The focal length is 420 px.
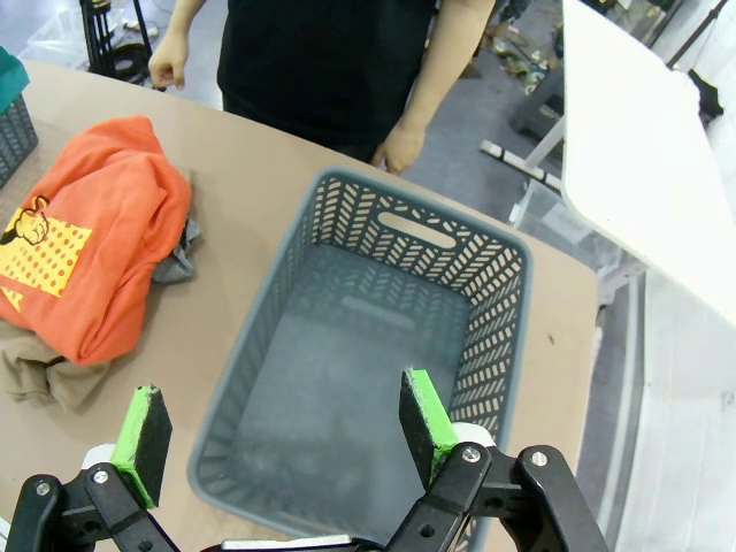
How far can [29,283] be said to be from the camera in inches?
11.85

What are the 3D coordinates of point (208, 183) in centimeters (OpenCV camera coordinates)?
(-19.5, -12.5, 48.2)

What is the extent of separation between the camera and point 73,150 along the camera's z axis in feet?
1.192

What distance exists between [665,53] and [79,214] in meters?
2.773

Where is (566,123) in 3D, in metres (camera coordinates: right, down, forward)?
(0.398, -0.322, 0.730)

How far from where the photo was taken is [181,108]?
524mm

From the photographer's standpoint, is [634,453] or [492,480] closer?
[492,480]

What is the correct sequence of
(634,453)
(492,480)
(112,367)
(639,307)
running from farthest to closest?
1. (639,307)
2. (634,453)
3. (112,367)
4. (492,480)

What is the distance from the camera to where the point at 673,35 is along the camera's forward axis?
1.647 metres

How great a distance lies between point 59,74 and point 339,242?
59.1 centimetres

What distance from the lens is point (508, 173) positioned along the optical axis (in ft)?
6.019

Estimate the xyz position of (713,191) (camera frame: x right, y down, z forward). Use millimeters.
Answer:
(944, -255, 840)

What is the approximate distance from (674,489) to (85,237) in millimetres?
1717

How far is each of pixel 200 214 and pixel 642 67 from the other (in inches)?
54.97

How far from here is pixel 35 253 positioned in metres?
0.314

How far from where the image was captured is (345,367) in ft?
1.389

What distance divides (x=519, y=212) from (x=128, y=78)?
189.3cm

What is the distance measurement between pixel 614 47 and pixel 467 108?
994mm

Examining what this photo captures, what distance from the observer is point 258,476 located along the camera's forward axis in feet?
1.181

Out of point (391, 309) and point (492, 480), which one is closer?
point (492, 480)

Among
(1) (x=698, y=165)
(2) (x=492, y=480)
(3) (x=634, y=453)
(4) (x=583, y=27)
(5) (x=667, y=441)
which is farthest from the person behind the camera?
(3) (x=634, y=453)

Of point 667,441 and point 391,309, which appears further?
point 667,441

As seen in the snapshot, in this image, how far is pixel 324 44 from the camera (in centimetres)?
50.5
